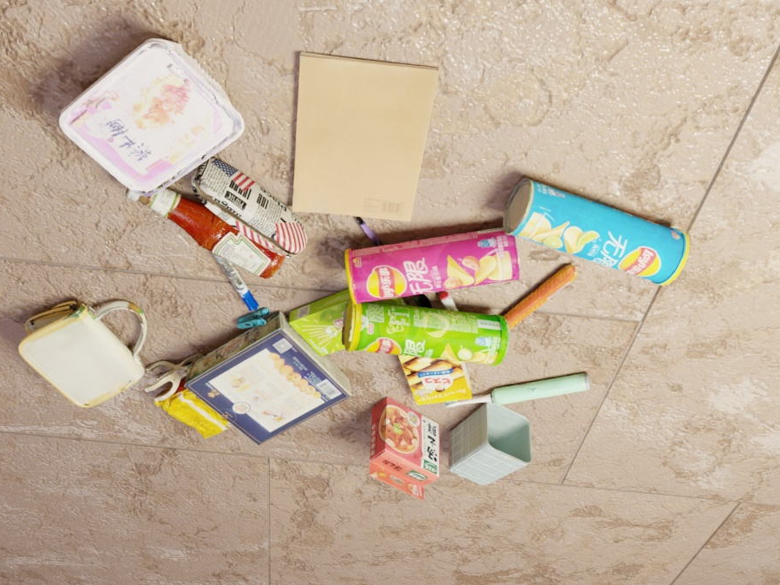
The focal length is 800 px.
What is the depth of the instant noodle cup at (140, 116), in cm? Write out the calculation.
Opposite edges: (99, 165), (208, 74)
Real size: about 15.6 cm
Size in the image = sqrt((208 - 99)^2 + (165 - 74)^2) = 142 px
Depth = focal length * real size / size in the image = 800 * 15.6 / 142 = 87.9 cm
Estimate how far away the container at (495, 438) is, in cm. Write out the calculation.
Opposite edges: (449, 443), (530, 443)
Real size: about 13.0 cm
Size in the image = 530 - 449 = 81 px
Depth = focal length * real size / size in the image = 800 * 13.0 / 81 = 128.4 cm
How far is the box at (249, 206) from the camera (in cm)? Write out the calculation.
Opposite edges: (195, 170), (306, 241)
Real size: about 15.9 cm
Size in the image = sqrt((306 - 195)^2 + (241 - 170)^2) = 132 px
Depth = focal length * real size / size in the image = 800 * 15.9 / 132 = 96.4 cm
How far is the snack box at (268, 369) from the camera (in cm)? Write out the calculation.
Opposite edges: (185, 384), (350, 394)
Real size: about 24.9 cm
Size in the image = sqrt((350 - 185)^2 + (394 - 384)^2) = 165 px
Depth = focal length * real size / size in the image = 800 * 24.9 / 165 = 120.7 cm
